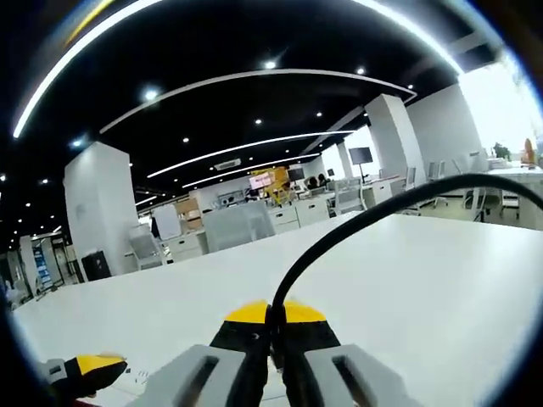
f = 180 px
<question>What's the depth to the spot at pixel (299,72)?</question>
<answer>Approx. 197.9 cm.</answer>
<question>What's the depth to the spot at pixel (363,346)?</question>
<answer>Approx. 12.4 cm.</answer>
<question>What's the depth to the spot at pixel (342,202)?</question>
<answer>Approx. 216.9 cm.</answer>
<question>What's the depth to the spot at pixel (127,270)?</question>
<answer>Approx. 181.0 cm.</answer>
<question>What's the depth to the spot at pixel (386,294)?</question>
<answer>Approx. 18.8 cm.</answer>
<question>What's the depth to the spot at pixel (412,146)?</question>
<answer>Approx. 265.8 cm.</answer>
